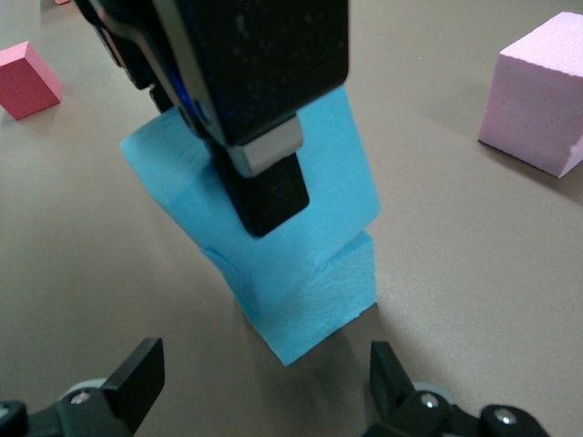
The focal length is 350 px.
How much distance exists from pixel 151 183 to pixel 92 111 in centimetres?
39.1

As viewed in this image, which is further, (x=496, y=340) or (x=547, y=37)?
(x=547, y=37)

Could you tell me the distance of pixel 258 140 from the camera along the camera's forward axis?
85 mm

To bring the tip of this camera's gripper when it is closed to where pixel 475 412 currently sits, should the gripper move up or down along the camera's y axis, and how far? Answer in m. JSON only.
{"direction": "down", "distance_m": 0.025}

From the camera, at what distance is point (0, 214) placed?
1.071ft

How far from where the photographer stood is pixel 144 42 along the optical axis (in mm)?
81

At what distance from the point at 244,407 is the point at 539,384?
137 millimetres

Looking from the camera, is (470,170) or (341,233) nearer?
(341,233)

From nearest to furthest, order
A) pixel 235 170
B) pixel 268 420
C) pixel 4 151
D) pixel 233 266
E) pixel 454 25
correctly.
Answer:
pixel 235 170
pixel 233 266
pixel 268 420
pixel 454 25
pixel 4 151

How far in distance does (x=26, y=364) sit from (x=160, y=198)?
7.71 inches

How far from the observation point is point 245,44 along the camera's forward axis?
69 millimetres

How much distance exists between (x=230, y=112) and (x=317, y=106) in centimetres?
4.3

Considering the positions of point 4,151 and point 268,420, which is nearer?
point 268,420

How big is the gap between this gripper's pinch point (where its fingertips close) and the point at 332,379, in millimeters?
38

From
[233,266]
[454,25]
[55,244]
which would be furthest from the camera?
[454,25]

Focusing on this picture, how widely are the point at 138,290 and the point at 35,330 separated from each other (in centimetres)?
7.4

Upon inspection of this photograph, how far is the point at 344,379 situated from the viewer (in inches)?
6.86

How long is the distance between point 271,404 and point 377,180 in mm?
160

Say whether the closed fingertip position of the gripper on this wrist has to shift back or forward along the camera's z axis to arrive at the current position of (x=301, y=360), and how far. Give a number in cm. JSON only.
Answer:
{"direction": "forward", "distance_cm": 2.1}

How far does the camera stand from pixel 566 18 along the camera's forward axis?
0.21 meters

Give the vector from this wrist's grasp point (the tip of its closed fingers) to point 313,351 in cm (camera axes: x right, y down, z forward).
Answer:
(2.1, 1.0, 2.2)

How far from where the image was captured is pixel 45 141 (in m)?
0.40

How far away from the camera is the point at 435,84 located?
12.25 inches

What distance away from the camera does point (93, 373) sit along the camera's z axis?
20.5 centimetres

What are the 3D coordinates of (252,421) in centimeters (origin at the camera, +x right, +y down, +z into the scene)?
(-2.0, 9.8, 17.1)

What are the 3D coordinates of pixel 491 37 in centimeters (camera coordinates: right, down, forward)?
(19.3, -17.8, 34.0)

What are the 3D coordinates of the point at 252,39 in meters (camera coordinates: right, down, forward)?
(-0.008, -0.035, 0.069)
